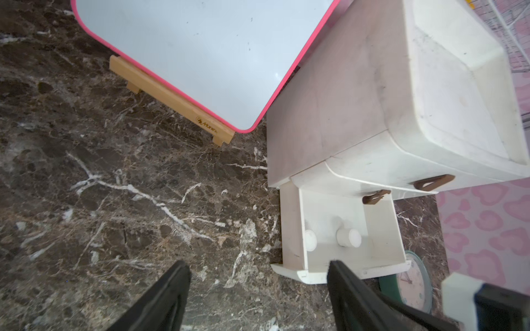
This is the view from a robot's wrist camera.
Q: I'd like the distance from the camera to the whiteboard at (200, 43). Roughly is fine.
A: 24 cm.
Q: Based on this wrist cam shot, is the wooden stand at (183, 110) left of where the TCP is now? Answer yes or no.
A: Yes.
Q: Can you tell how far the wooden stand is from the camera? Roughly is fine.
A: 28 cm.
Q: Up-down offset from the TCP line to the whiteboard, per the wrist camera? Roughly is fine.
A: Up: 11 cm.
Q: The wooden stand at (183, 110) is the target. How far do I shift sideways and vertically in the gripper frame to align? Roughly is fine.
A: Left: 11 cm, up: 3 cm.
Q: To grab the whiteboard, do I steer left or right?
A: Left.
